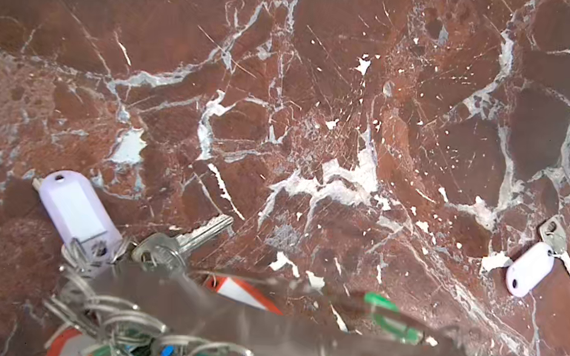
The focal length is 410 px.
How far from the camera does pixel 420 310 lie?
9.68 inches

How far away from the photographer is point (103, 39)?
0.798 ft

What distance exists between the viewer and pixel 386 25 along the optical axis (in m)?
0.29

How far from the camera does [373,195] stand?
258mm

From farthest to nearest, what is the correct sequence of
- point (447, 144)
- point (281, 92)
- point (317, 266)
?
point (447, 144) → point (281, 92) → point (317, 266)

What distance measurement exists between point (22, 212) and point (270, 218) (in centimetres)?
12.1

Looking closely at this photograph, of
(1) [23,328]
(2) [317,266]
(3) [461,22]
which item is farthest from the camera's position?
(3) [461,22]

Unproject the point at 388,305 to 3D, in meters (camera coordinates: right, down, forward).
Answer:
(0.063, 0.071, 0.236)

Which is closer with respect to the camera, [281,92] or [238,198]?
[238,198]

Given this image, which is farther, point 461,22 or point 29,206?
point 461,22

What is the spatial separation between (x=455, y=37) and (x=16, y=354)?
330mm

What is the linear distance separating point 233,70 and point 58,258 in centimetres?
13.4

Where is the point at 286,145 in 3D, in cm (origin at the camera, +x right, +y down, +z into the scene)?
(0.3, -1.9, 25.3)

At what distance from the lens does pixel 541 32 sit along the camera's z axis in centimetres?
33.5

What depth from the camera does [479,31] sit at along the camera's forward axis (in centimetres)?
31.6

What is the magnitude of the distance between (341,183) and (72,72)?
160mm

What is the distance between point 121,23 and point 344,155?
0.487ft

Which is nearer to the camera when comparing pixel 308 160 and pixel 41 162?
pixel 41 162

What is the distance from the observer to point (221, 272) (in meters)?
0.22

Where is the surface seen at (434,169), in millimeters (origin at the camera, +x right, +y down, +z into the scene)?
(105, -5, 274)

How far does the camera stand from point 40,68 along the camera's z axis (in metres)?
0.23

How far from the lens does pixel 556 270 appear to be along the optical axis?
0.913 feet

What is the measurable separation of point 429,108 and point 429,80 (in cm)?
2.1
